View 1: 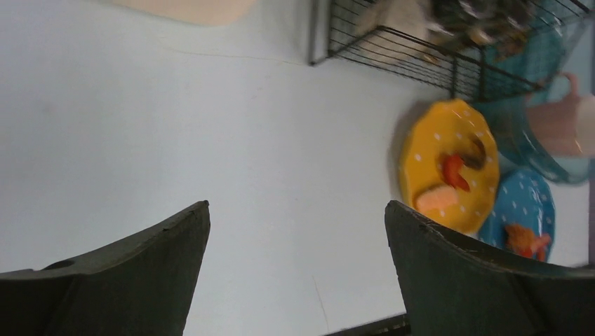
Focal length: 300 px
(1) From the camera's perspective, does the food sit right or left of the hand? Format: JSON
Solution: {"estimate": "right"}
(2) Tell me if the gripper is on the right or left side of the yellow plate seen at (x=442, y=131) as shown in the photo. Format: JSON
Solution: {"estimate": "left"}
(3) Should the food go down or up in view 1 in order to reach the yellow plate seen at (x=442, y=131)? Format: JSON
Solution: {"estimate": "up"}
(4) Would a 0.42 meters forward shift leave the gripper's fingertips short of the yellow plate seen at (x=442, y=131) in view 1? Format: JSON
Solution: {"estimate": false}
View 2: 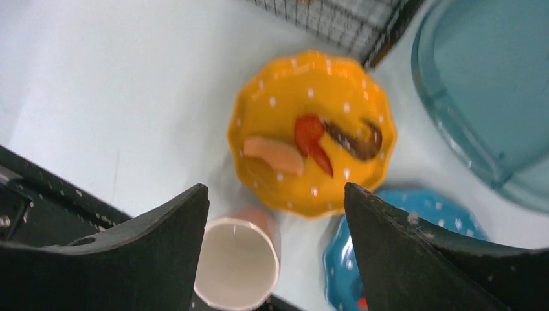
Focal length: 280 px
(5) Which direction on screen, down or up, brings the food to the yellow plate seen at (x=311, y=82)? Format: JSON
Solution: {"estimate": "up"}
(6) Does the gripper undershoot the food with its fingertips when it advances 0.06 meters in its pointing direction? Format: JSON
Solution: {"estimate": true}
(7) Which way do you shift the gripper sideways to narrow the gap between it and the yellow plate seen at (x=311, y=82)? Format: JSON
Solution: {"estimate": "right"}
